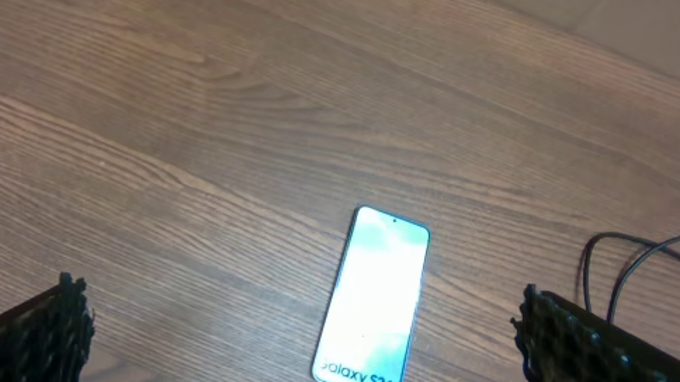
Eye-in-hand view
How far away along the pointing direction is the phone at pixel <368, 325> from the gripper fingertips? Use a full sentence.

The forward distance from the fingertips along the gripper's axis to the phone at pixel <368, 325> is 8.6 in.

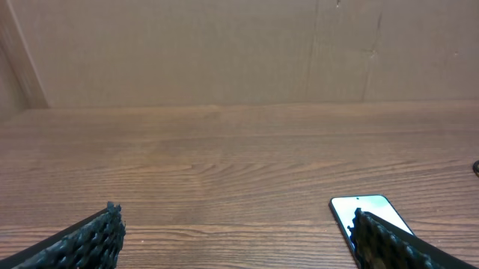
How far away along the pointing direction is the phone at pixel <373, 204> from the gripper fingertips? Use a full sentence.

The forward distance from the fingertips along the gripper's axis to the phone at pixel <373, 204> is 6.7 in.

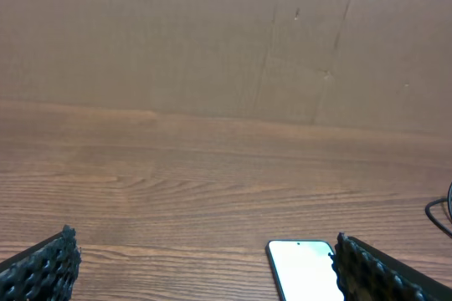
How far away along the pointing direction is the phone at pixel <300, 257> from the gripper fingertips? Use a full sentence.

The forward distance from the fingertips along the gripper's axis to the phone at pixel <300, 257> is 5.7 in.

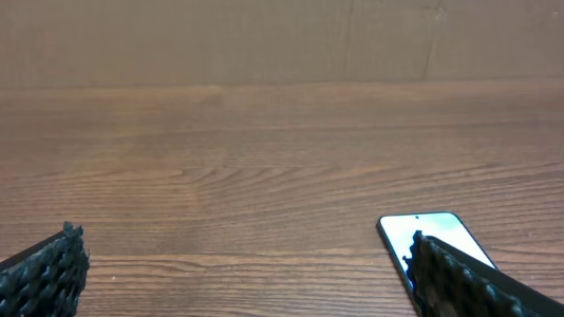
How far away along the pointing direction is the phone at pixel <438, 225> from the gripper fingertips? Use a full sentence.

The forward distance from the fingertips along the gripper's axis to the phone at pixel <438, 225> is 6.7 in.

